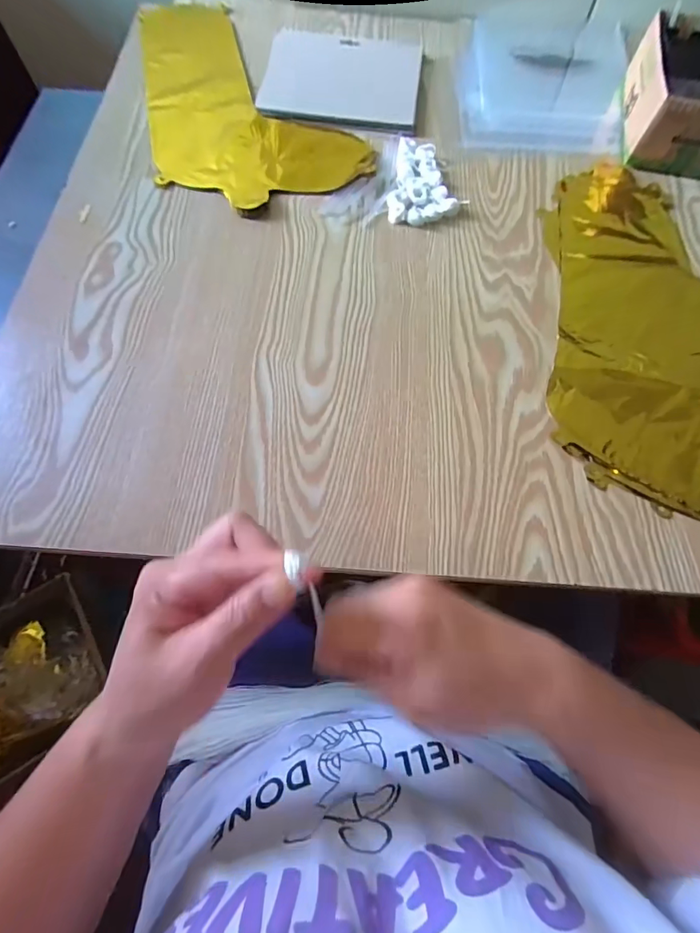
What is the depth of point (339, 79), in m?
0.545
